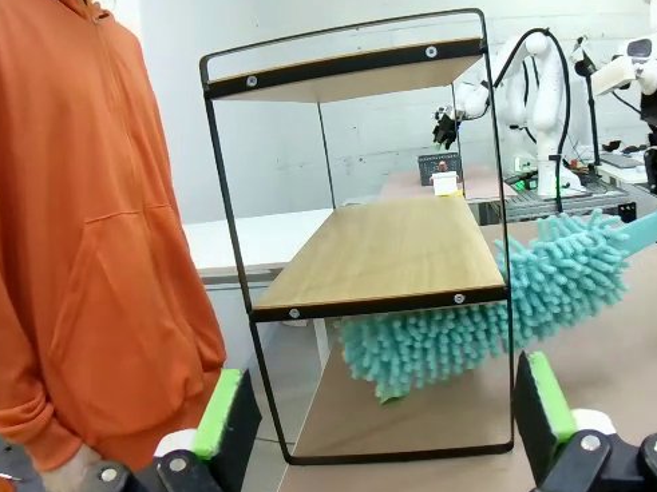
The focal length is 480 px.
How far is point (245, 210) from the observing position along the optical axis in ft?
9.56

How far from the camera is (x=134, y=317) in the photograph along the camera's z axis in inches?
21.88

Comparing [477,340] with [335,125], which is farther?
[335,125]

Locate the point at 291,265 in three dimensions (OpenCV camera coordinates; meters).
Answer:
(-0.037, 0.019, 0.477)

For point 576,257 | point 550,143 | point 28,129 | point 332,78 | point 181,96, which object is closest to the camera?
point 332,78

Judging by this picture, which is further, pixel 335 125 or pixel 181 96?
pixel 335 125

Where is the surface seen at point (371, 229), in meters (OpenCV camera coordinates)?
(0.051, -0.020, 0.575)

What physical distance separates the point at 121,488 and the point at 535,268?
373 mm

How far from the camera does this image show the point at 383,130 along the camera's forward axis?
139.26 inches

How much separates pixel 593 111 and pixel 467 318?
2.24 m

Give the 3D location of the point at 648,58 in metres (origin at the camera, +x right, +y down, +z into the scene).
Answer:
(0.318, -0.190, 0.384)

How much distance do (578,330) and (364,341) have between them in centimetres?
31.8

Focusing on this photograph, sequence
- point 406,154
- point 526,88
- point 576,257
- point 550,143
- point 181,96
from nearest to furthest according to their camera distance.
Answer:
point 576,257 → point 550,143 → point 181,96 → point 526,88 → point 406,154

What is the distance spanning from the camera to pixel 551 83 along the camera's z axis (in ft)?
5.76

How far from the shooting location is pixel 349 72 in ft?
1.07

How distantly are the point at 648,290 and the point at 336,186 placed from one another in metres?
3.16

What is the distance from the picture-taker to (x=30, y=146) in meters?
0.46

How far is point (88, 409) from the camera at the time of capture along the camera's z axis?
50.5 centimetres

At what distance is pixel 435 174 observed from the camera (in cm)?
217.6

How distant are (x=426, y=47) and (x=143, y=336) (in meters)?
0.46

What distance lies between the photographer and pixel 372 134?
139.97 inches

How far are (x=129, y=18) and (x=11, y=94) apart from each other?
160.9 cm

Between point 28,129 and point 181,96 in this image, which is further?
point 181,96
